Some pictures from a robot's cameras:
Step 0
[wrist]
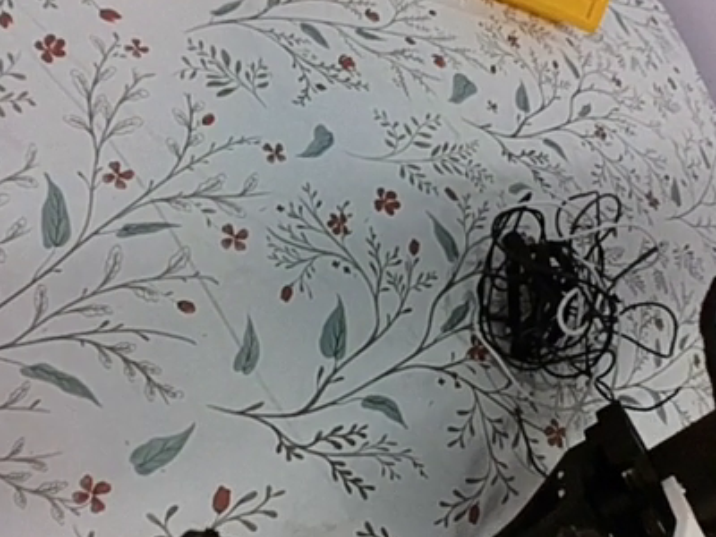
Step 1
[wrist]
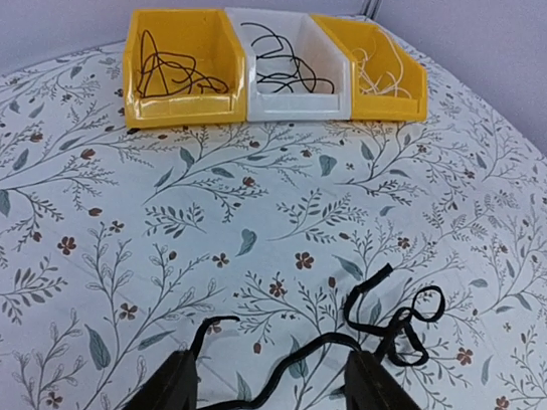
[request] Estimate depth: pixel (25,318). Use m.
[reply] approximately 0.201 m
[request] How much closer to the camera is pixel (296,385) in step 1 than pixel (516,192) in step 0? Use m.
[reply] 0.175 m
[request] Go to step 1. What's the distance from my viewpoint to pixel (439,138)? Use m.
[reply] approximately 0.440 m
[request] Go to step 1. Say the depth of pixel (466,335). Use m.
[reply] approximately 0.261 m
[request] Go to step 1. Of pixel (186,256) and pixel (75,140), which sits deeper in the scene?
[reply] pixel (75,140)
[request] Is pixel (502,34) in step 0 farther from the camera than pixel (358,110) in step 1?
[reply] yes
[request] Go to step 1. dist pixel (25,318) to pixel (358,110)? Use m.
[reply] approximately 0.384 m
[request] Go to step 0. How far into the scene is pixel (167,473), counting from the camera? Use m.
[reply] approximately 0.233 m
